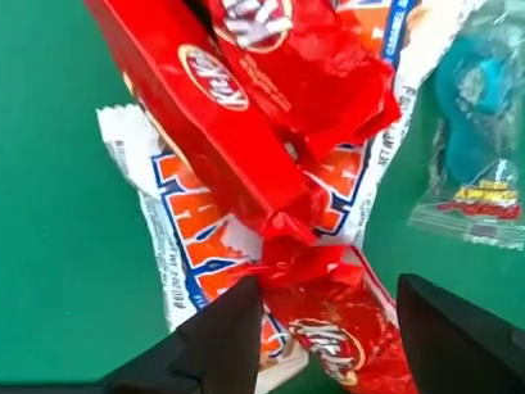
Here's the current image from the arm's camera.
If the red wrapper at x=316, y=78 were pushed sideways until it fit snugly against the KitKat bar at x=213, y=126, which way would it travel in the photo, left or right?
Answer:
Left
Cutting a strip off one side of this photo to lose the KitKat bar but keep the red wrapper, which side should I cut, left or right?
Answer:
Left
